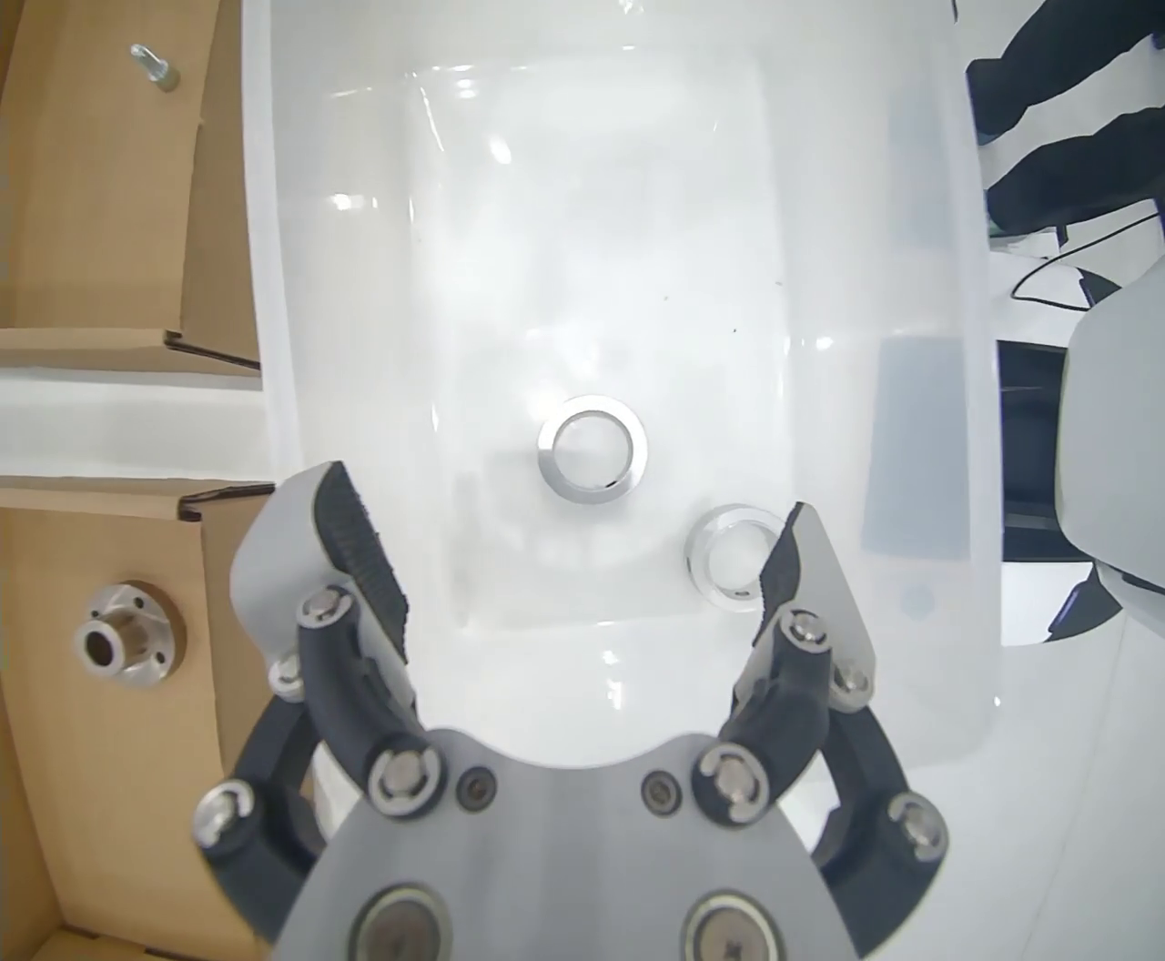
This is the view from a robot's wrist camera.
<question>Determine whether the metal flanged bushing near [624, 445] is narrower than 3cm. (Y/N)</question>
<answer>N</answer>
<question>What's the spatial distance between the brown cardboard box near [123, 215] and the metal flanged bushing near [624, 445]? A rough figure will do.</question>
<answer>~28cm</answer>
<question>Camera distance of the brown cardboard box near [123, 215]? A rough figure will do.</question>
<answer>~20cm</answer>
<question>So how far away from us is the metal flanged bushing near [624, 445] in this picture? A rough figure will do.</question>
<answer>~21cm</answer>
